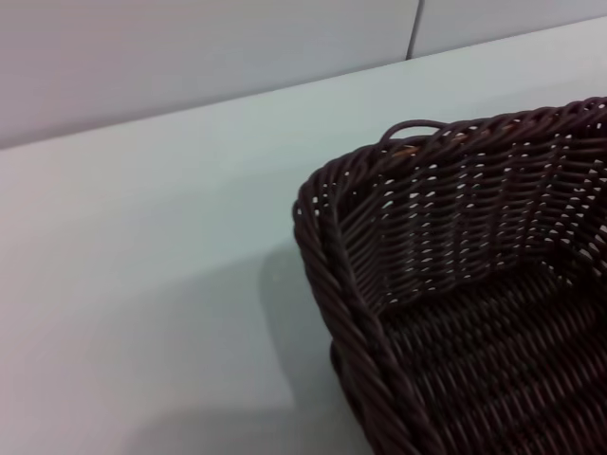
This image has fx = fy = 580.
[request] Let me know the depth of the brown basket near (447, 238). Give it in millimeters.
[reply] About 352 mm.
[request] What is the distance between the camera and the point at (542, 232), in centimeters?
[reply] That's 38.7 cm.
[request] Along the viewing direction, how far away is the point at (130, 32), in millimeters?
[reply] Roughly 413 mm from the viewpoint.
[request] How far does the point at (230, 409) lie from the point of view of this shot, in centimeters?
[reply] It's 32.5 cm away.
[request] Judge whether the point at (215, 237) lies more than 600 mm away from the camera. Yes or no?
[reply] no
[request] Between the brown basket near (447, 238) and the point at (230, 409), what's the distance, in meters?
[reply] My estimate is 0.162 m.
